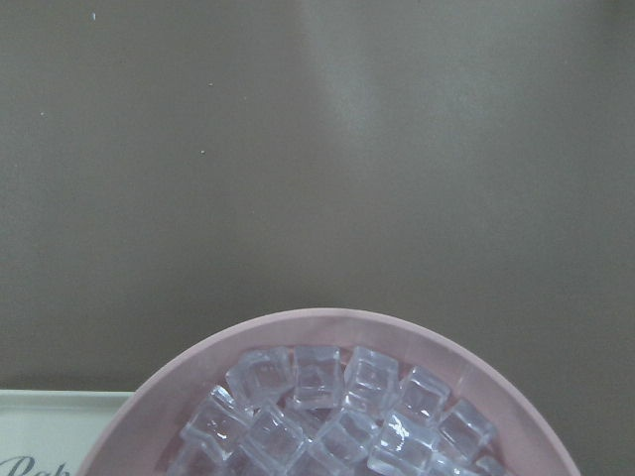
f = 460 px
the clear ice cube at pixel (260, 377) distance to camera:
20.8 cm.
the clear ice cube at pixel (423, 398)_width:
2.2 cm.
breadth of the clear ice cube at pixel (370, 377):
2.5 cm.
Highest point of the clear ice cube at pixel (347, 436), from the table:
6.5 cm.
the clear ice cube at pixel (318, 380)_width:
2.2 cm.
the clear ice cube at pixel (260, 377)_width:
2.9 cm.
